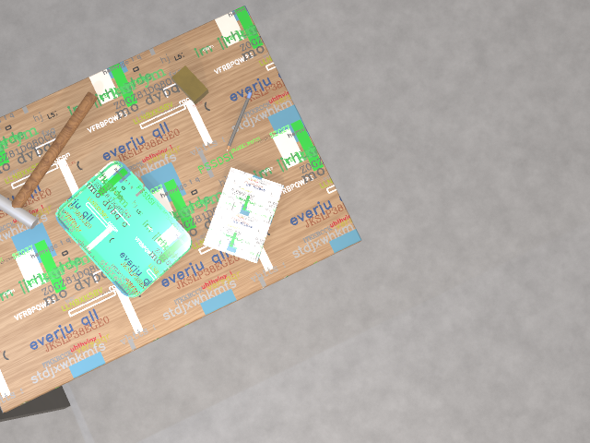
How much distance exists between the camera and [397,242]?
2.743 metres

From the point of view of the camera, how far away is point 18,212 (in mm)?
2043

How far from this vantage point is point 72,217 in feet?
6.777

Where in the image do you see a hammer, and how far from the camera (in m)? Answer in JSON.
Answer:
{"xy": [45, 165], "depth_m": 2.060}

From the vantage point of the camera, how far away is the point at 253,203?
2.065m

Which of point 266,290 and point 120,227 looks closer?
point 120,227

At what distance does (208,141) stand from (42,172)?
359 millimetres

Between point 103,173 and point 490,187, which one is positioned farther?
point 490,187

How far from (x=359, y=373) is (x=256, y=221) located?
2.630ft

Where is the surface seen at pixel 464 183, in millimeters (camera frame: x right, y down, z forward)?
(485, -110, 2770)

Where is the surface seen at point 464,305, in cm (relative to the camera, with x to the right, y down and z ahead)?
(47.6, 23.7, 271.9)

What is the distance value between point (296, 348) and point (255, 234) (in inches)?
28.55

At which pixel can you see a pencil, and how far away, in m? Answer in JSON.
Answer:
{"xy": [239, 120], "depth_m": 2.096}

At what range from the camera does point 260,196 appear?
6.783 feet

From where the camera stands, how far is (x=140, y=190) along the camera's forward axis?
207.5 centimetres

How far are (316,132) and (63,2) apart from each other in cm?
83.9

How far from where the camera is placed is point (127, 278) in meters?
2.048

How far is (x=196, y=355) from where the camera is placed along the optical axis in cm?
269.2
